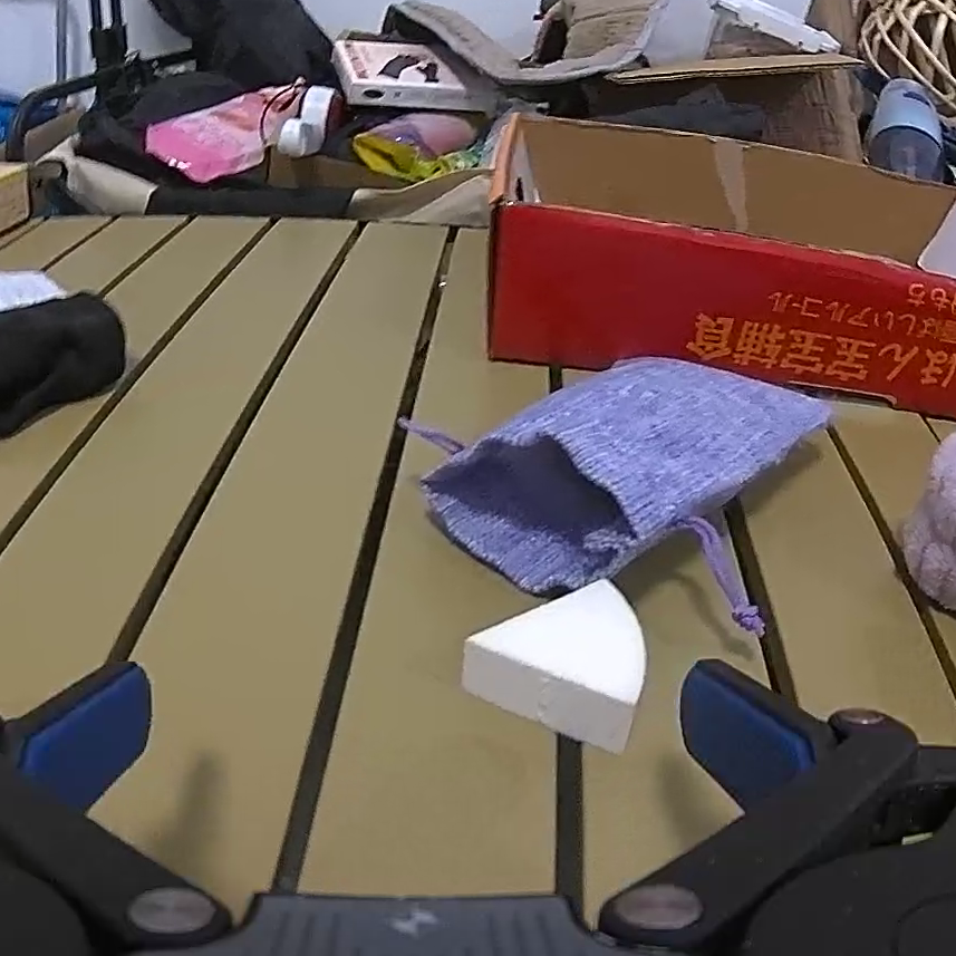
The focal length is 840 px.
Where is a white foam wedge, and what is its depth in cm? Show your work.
Location: (559, 665)
Opposite edges: (495, 625), (645, 679)
Span in the image = sqrt((645 - 495)**2 + (679 - 625)**2) = 159 px
Physical span ~ 3.8 cm
Depth = focal length * physical span / span in the image = 840 * 3.8 / 159 = 20.1 cm
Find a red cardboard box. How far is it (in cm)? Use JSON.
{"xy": [793, 297], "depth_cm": 31.9}
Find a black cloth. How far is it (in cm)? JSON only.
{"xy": [7, 375], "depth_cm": 30.4}
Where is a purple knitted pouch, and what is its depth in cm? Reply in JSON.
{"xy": [604, 475], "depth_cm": 20.9}
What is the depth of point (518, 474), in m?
0.231
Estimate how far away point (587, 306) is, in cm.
33.9
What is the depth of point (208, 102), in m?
0.728
